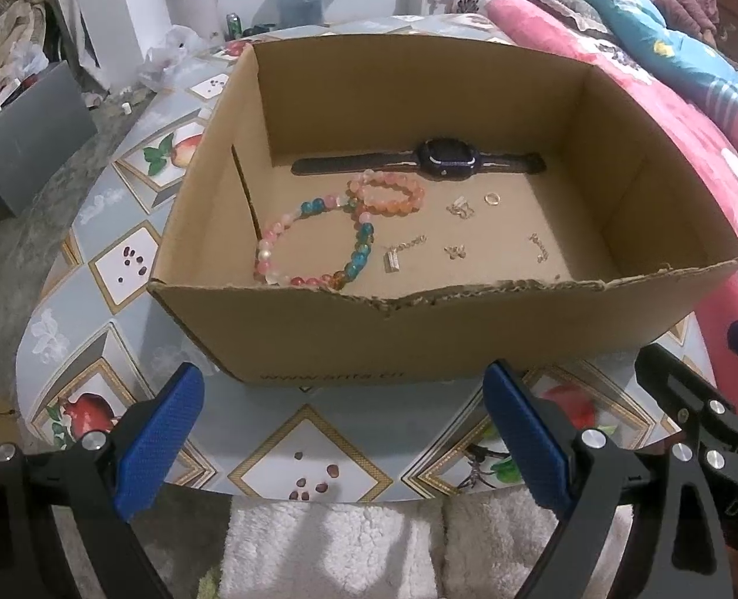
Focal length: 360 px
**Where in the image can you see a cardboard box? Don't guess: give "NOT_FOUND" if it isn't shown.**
column 401, row 335

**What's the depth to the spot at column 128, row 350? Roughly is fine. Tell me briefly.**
Roughly 20 centimetres.

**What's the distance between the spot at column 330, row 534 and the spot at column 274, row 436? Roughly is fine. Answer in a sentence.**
That's roughly 7 centimetres.

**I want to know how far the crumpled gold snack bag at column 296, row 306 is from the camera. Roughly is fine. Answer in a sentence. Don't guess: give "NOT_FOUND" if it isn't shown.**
NOT_FOUND

